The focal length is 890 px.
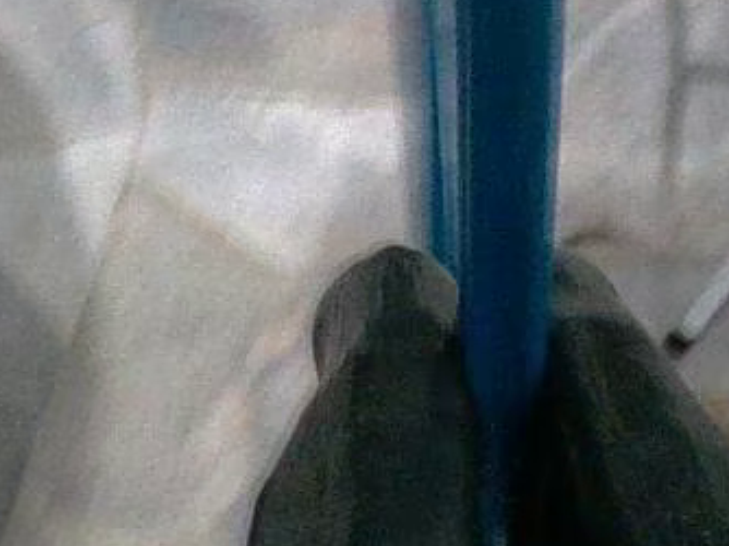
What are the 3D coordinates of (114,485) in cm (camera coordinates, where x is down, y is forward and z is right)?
(17.1, 72.3, -20.1)

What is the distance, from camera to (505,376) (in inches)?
2.81

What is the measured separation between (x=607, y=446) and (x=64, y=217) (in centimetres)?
68.1

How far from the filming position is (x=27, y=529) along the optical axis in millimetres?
701

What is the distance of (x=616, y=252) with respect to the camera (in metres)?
0.896

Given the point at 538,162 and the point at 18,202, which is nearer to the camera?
the point at 538,162

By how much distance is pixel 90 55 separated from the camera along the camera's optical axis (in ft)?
2.269

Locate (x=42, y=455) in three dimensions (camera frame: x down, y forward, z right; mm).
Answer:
(141, 700, -251)

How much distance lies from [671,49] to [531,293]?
3.043ft

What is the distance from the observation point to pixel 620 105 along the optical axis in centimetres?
89.1

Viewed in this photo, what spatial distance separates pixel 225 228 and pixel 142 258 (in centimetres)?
7.3

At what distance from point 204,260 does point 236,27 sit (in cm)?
19.8

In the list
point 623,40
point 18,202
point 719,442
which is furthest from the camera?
point 623,40

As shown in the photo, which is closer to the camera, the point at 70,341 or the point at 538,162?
the point at 538,162

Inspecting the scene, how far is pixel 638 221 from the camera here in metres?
0.905

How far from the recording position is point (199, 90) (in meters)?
0.728

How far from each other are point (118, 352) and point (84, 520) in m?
0.136

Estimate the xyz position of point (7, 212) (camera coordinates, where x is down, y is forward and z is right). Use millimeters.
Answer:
(-46, 676, -271)

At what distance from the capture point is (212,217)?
0.738m

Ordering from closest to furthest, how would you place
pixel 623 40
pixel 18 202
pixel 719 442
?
pixel 719 442, pixel 18 202, pixel 623 40

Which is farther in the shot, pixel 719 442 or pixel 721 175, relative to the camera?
pixel 721 175

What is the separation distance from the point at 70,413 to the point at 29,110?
9.37 inches

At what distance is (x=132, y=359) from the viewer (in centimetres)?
72.0
